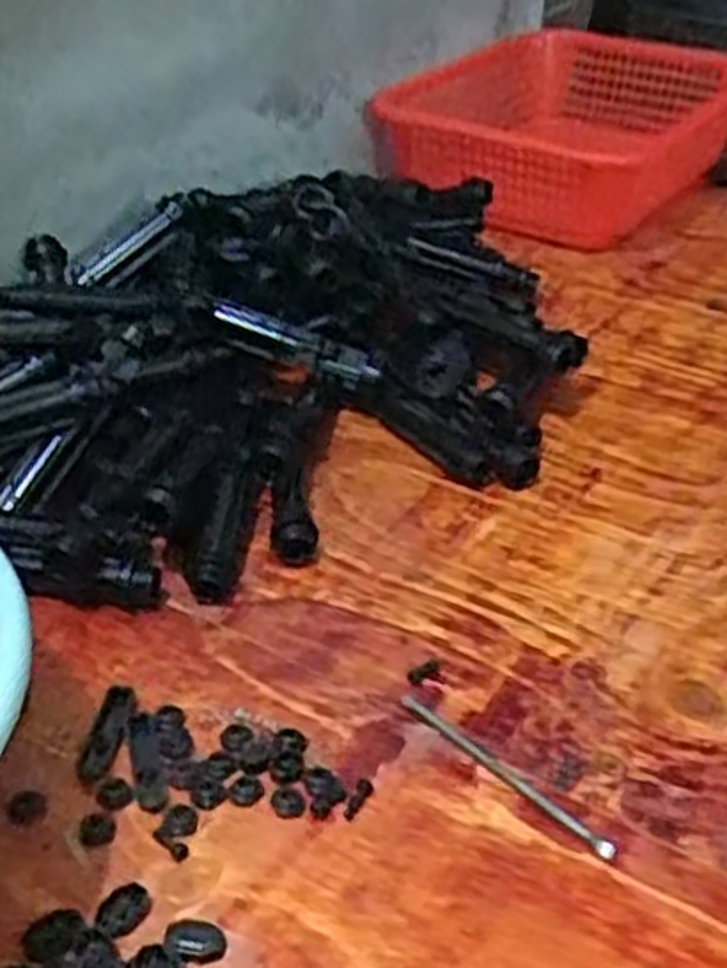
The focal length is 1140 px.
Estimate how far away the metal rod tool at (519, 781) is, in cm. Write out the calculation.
Edges: (402, 696), (614, 858)
Real span parallel to the image plane ≈ 11.5 cm
Span in the image = √((614 - 402)² + (858 - 696)²) = 267 px
Depth = focal length · real span / span in the image = 1140 · 11.5 / 267 = 49.1 cm
